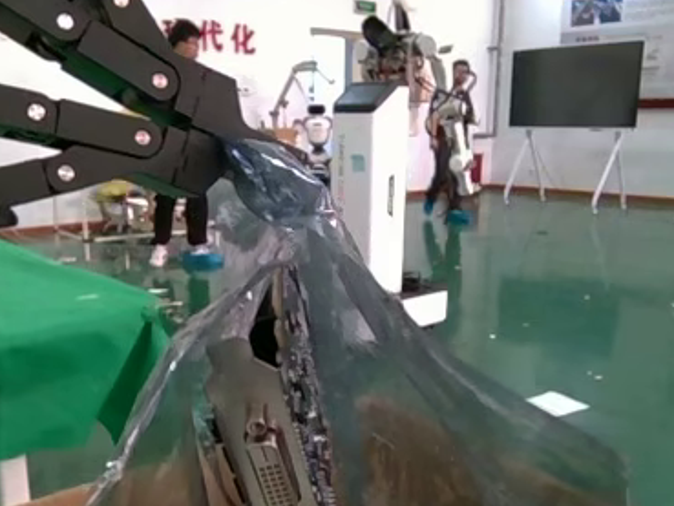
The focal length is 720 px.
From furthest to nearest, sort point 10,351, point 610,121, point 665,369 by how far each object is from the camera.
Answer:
1. point 610,121
2. point 665,369
3. point 10,351

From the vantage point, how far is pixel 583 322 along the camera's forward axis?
3666 mm

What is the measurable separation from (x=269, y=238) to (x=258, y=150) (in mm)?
35

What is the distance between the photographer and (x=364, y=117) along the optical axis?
3.137 metres

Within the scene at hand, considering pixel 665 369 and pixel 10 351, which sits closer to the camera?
pixel 10 351

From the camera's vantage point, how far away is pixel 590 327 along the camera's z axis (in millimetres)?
3603

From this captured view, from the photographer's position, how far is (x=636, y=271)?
182.00 inches

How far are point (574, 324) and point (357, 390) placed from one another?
3684mm

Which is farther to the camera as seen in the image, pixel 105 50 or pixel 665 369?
pixel 665 369

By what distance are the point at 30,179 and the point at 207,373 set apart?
0.219 feet

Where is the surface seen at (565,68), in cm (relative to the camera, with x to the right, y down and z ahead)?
(210.5, -170.3, 685.2)

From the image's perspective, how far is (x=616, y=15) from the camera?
6.657 m

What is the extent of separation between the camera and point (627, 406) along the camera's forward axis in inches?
106.53

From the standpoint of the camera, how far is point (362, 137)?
3.156 metres

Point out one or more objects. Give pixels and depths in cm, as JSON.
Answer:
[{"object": "graphics card", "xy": [284, 474], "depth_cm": 15.0}]

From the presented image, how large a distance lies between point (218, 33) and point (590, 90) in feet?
11.049

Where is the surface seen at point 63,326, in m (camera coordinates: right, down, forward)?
(-0.408, 0.109, 1.038)

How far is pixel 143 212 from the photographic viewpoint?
5.364m
